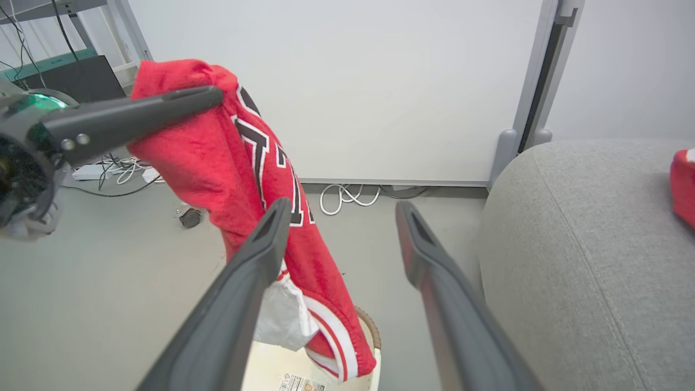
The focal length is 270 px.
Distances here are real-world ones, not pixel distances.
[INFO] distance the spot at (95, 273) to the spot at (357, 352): 93.2 cm
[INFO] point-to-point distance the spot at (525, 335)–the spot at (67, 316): 99.6 cm
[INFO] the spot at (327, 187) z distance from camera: 95.4 cm
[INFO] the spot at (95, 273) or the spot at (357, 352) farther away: the spot at (95, 273)
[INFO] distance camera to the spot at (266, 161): 16.1 cm
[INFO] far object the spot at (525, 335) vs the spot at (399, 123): the spot at (399, 123)
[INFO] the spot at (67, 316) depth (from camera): 64.0 cm
